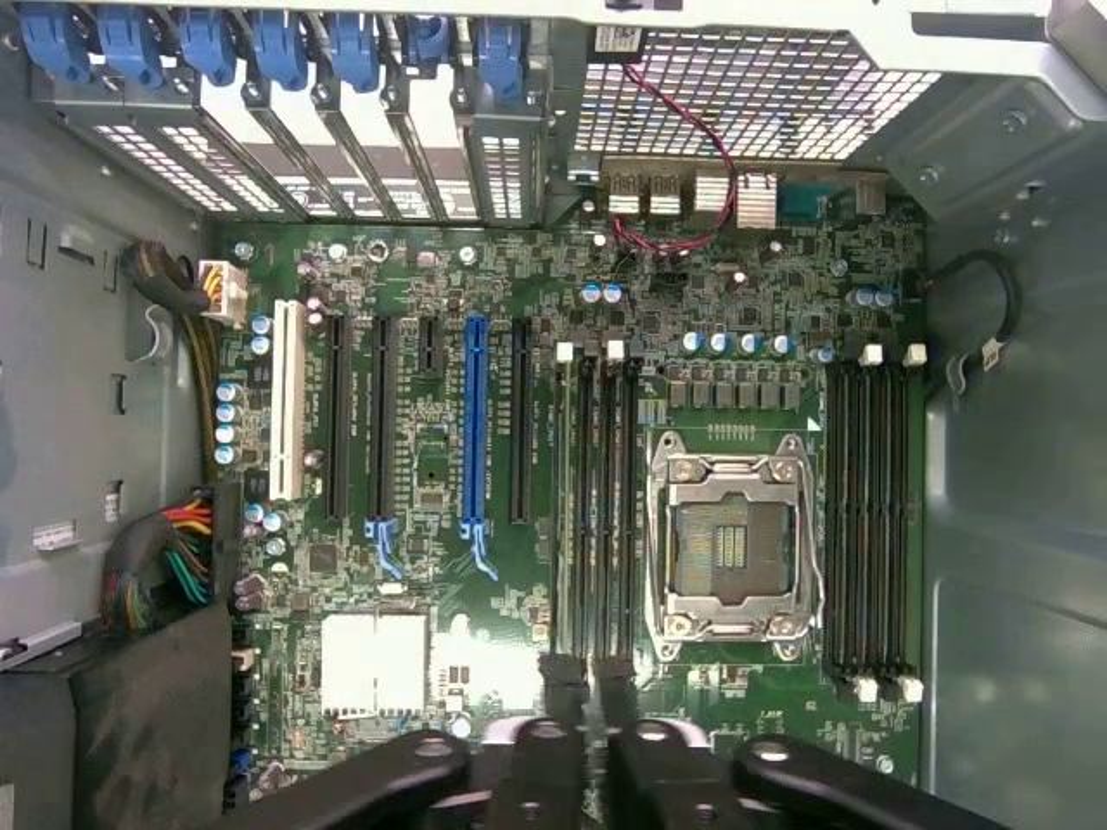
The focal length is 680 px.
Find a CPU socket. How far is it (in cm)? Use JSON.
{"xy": [732, 566], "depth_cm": 30.9}
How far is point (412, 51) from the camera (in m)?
0.195
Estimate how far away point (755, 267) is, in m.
0.315
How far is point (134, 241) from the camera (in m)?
0.252
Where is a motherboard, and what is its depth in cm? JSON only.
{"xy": [516, 445], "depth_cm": 30.7}
